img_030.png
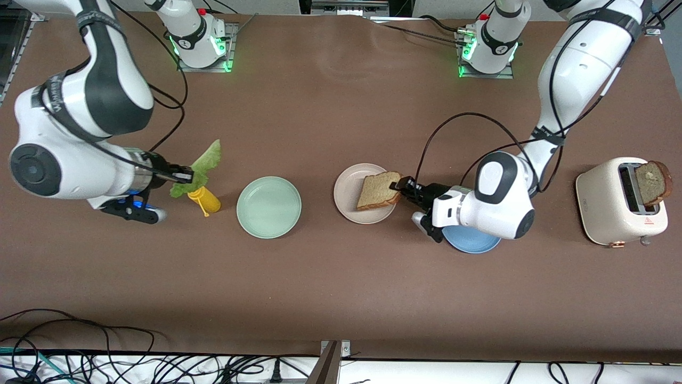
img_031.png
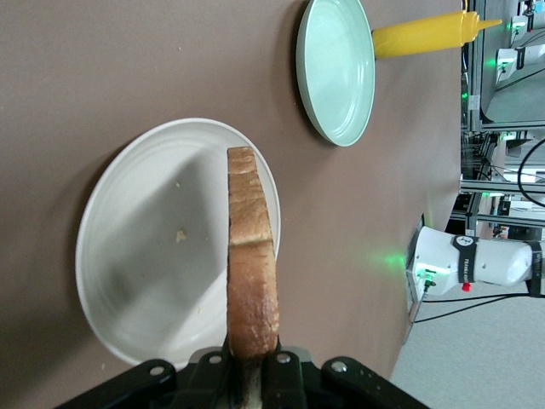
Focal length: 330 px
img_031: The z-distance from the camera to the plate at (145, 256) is 24.3cm.
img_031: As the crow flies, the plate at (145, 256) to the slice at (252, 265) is 15.9cm.
